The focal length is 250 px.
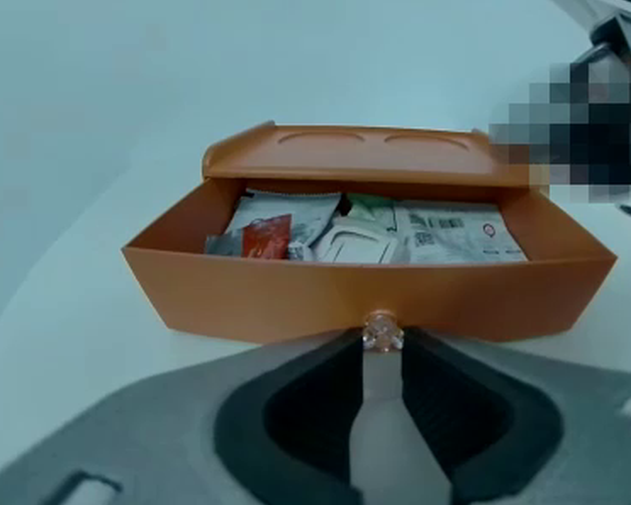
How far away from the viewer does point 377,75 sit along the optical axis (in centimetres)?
46.7

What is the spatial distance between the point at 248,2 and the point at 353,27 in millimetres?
212

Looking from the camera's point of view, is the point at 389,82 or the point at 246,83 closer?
the point at 246,83

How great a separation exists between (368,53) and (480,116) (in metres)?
0.420

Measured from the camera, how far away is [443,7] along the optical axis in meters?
0.390

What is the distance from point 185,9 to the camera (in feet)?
1.051

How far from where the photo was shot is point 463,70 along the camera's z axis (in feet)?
1.624

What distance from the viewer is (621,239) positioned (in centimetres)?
18.1

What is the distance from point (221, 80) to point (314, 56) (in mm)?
184

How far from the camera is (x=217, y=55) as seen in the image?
1.252 feet

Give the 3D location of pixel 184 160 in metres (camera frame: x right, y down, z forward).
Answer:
(-0.243, -0.157, 0.440)

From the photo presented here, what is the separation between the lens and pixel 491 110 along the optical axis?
0.587 metres

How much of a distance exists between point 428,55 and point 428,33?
0.054 metres

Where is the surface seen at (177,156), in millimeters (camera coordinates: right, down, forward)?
(-268, -170, 458)

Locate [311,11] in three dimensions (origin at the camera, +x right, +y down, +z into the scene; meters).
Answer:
(-0.036, -0.450, 0.366)

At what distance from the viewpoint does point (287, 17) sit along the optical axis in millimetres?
367

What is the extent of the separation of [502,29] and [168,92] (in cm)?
87.6

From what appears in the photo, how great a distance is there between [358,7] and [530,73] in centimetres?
67.9

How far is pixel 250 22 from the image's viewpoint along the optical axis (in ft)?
1.182
